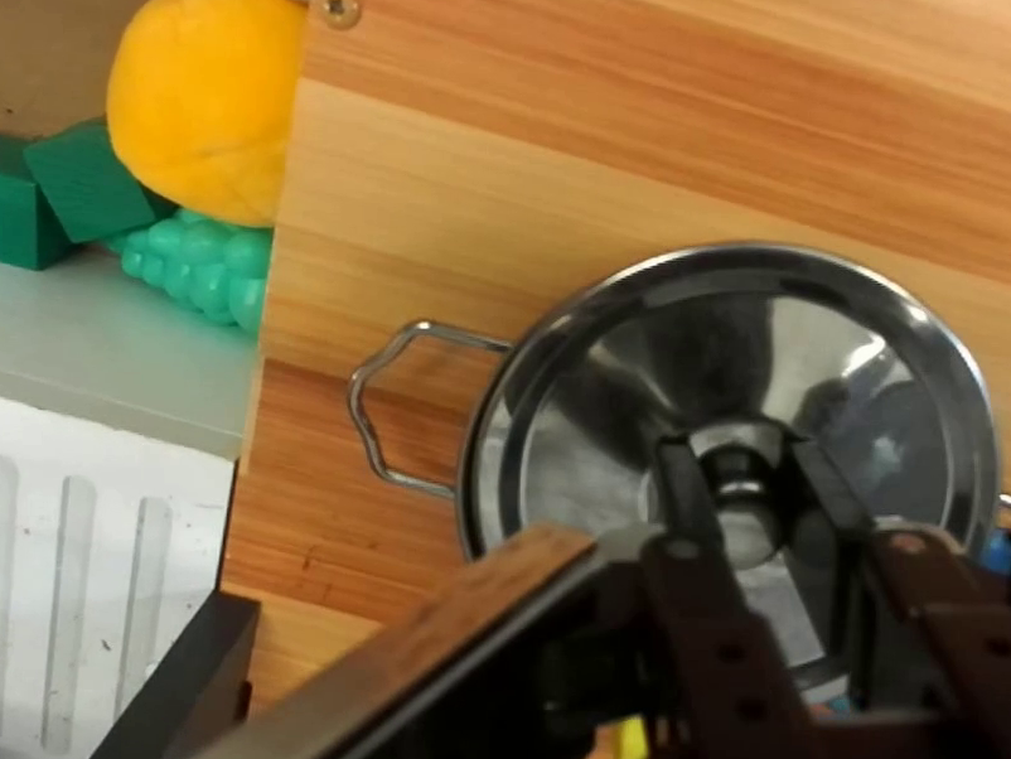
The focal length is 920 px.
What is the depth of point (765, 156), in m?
0.186
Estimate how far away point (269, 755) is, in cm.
8.7
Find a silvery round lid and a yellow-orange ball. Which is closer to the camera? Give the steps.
Silvery round lid: at (744, 343), depth ≈ 17.2 cm
Yellow-orange ball: at (207, 59), depth ≈ 21.9 cm
Depths: 17.2 < 21.9
Closer to the camera: silvery round lid
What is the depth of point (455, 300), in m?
0.201
